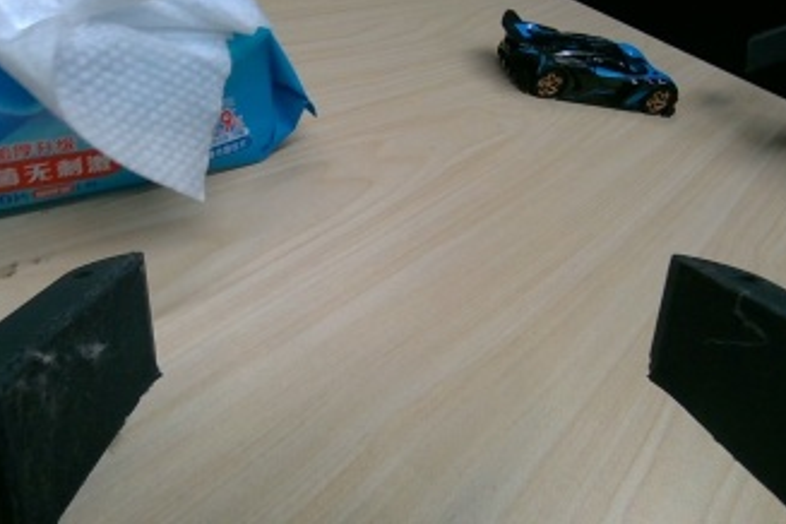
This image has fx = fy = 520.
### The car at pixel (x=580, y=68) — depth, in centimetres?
Around 35.6 cm.

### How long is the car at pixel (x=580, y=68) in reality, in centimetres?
Around 13.6 cm.

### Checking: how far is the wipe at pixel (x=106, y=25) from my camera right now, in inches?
Around 6.4 in.

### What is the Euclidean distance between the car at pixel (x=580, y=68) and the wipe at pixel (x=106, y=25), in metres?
Around 0.306 m.

